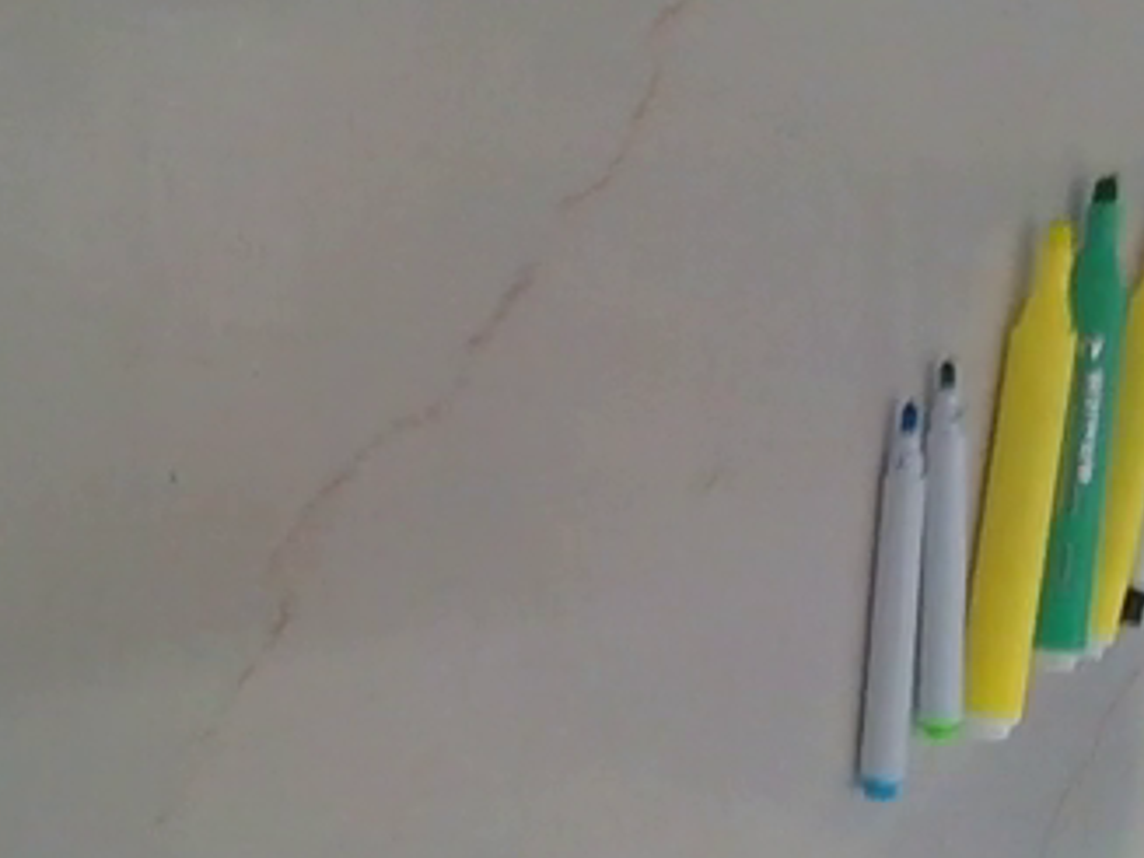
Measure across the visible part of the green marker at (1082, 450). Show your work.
Actual size ~ 12.3 cm
Endpoints: (1061, 668), (1110, 177)
Apparent size = sqrt((1110 - 1061)**2 + (668 - 177)**2) = 493 px
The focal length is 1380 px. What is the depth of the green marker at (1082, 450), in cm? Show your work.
Depth = focal length * actual size / apparent size = 1380 * 12.3 / 493 = 34.4 cm
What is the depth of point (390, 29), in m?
0.193
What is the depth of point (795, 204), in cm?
26.3
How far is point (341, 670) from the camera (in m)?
0.203
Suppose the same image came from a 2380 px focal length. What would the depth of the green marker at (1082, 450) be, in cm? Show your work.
Depth = focal length * actual size / apparent size = 2380 * 12.3 / 493 = 59.4 cm
